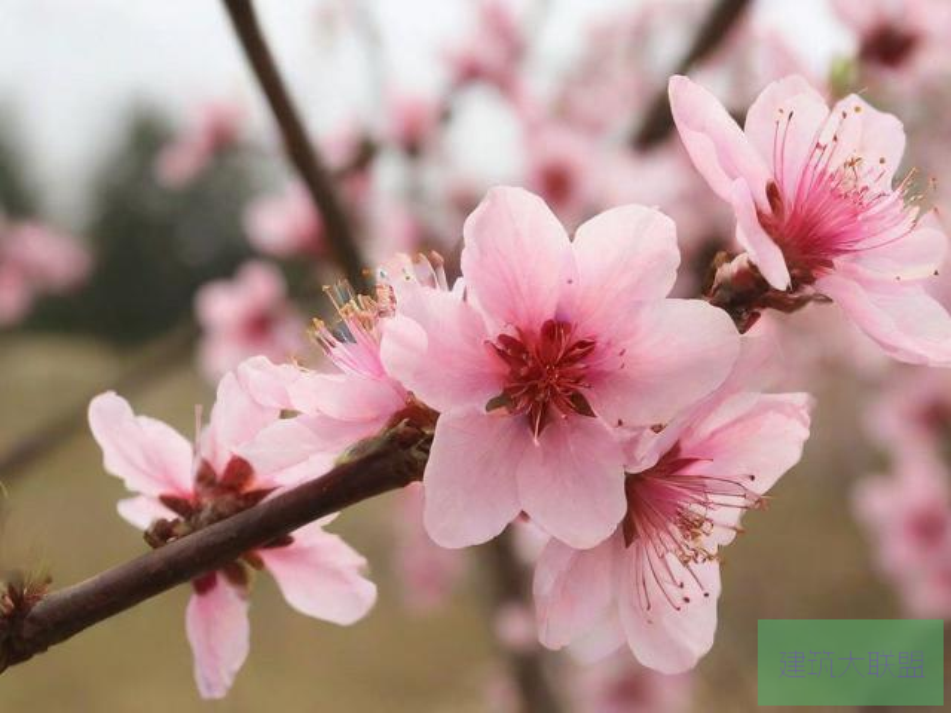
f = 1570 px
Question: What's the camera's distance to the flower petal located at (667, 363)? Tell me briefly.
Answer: 15 centimeters, roughly.

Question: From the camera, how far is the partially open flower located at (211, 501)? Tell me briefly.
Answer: Close to 16 centimeters.

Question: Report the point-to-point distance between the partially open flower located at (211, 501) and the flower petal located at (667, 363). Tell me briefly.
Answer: Straight line: 5 centimeters.

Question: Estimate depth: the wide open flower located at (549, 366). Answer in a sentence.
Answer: The depth is 16 centimeters.

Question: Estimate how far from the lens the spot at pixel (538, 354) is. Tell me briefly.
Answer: 16 centimeters.

